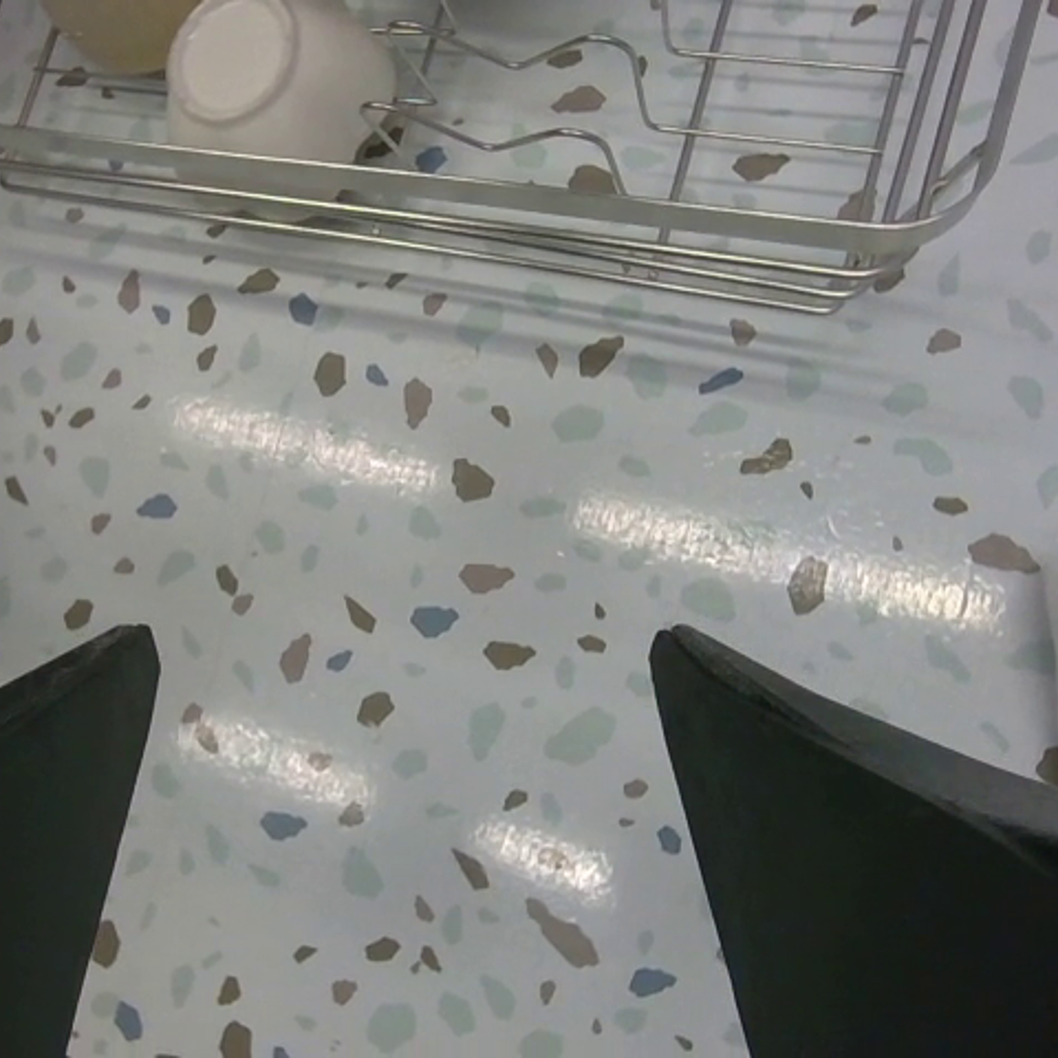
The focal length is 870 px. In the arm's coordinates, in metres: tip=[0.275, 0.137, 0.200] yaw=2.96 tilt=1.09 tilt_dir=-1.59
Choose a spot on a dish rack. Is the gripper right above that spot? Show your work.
Dish rack: pixel (754, 153)
Going straight down, the gripper lands at: (554, 679)
Offset right in the image ≈ 0.085 m
Offset up in the image ≈ 0.197 m
Image right, in the arm's axes = (cos(yaw), sin(yaw)) = (cos(2.96), sin(2.96)) = (-0.984, 0.181)
Image up, in the arm's axes = (-sin(yaw), cos(yaw)) = (-0.181, -0.984)
Move = offset right × image right + offset up × image up = 0.085 × (-0.984, 0.181) + 0.197 × (-0.181, -0.984) = (-0.119, -0.178) m
New position = tip + move = (0.275, 0.137) + (-0.119, -0.178) = (0.156, -0.041) m
Distance to move = √((-0.119)² + (-0.178)²) = 0.214 m
Lined up (within 0.02 m)? 0.214 ≥ 0.02, so no
